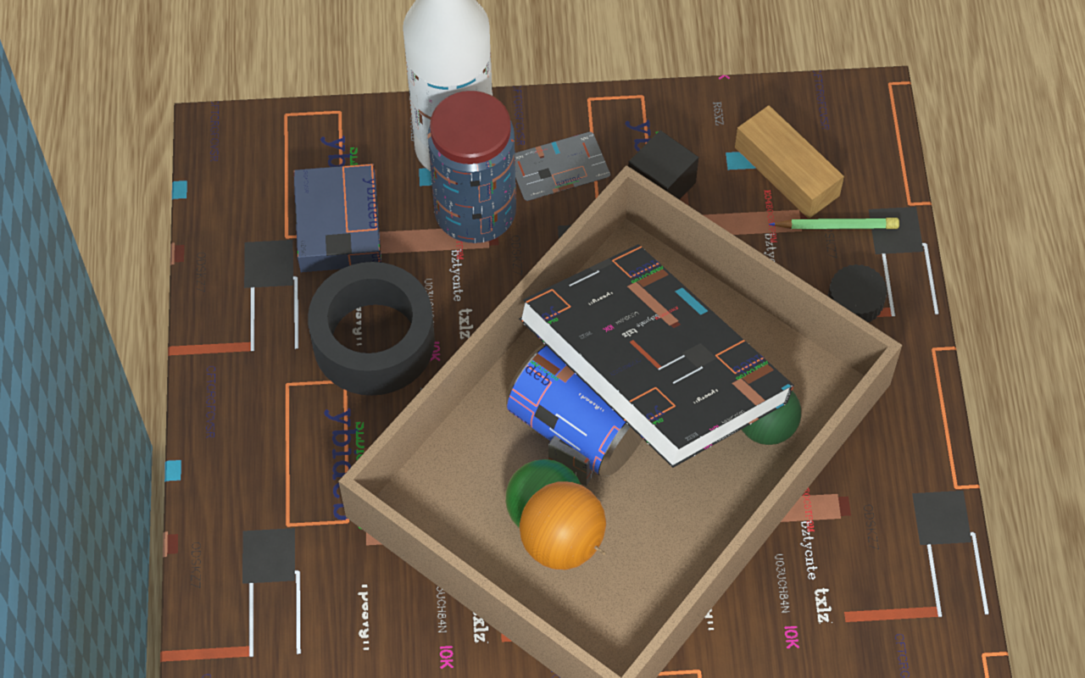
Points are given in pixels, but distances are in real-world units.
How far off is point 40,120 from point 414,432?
133.4 centimetres

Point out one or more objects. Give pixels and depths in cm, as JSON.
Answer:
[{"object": "block", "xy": [788, 162], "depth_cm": 202.7}, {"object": "can", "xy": [570, 412], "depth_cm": 186.2}]

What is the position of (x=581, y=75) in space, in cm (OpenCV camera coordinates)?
(5.5, -37.1, 305.7)

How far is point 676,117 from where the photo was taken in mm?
2092

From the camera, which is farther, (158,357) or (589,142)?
(158,357)

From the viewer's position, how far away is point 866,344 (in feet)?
6.265

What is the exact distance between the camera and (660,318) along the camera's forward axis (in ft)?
6.190

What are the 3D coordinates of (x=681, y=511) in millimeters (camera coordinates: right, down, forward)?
(121, 150, 1893)

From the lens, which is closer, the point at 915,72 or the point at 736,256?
the point at 736,256

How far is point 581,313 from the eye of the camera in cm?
187.5

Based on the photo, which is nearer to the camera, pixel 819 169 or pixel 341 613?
pixel 341 613

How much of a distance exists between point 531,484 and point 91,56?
1485 mm

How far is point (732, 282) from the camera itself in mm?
1989

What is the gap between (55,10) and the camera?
3113mm

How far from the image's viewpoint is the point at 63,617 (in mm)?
2164

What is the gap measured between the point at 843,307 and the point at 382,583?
46.8 centimetres

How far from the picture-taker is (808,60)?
10.063 feet

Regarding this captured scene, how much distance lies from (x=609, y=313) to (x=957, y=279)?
1133mm
